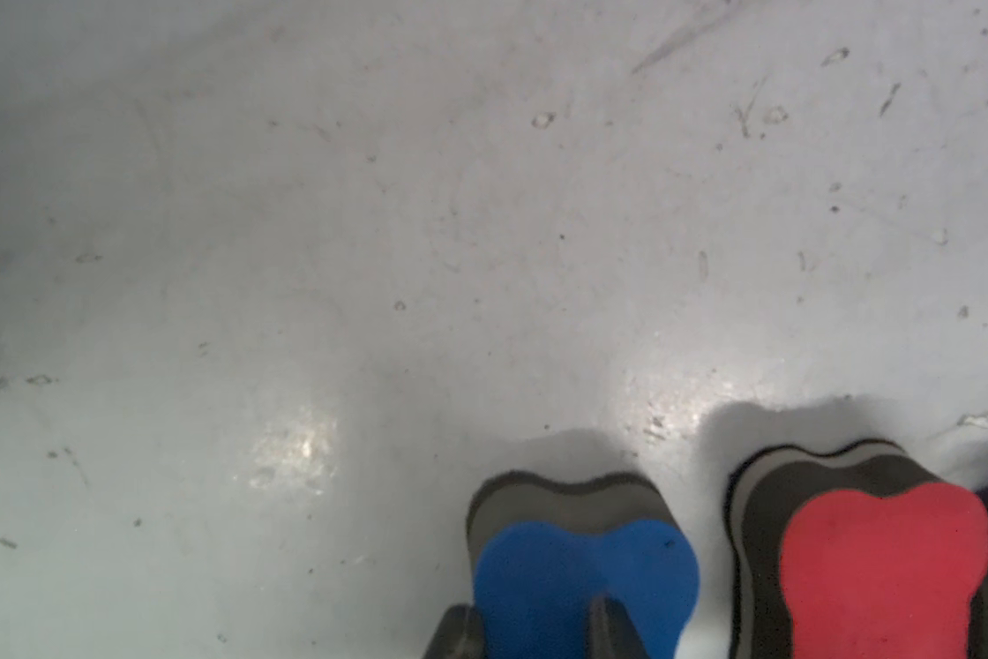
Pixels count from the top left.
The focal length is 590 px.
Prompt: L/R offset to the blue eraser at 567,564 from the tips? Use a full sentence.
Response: Taken left-right from the claw, the blue eraser at 567,564 is located 0.7 centimeters to the right.

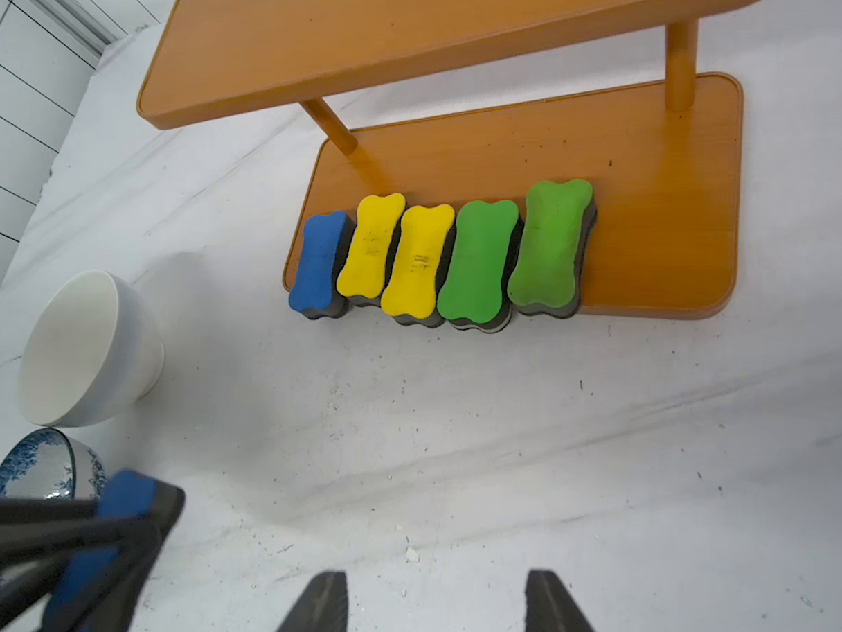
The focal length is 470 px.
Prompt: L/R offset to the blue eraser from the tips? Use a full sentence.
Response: Taken left-right from the claw, the blue eraser is located 8.2 centimeters to the left.

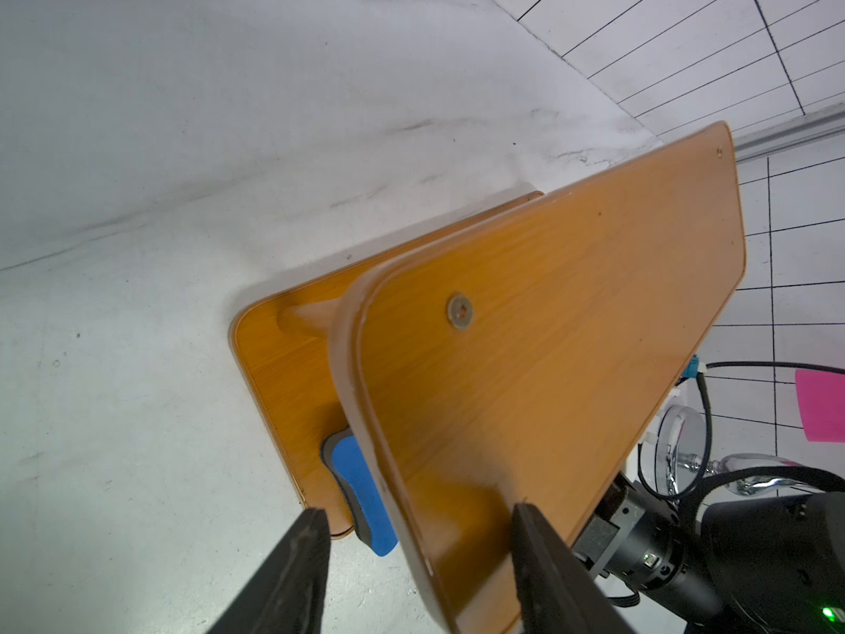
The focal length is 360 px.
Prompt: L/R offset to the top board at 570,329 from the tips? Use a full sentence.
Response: Taken left-right from the claw, the top board at 570,329 is located 5.2 centimeters to the right.

